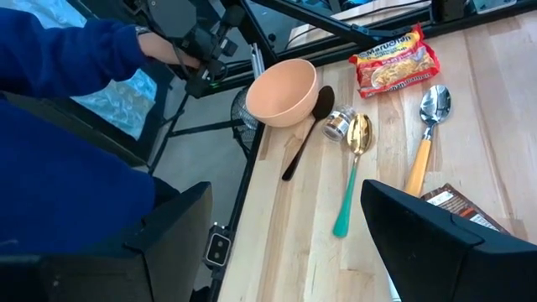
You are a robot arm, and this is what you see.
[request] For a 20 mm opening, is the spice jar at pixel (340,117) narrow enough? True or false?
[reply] false
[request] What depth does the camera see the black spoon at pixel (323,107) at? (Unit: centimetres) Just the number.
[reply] 52
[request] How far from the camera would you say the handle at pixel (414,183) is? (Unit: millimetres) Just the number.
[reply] 366
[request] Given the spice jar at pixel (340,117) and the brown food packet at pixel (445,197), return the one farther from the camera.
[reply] spice jar
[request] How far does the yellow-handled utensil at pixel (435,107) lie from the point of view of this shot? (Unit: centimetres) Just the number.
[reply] 40
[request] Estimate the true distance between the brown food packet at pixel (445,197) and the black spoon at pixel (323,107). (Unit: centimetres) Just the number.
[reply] 27
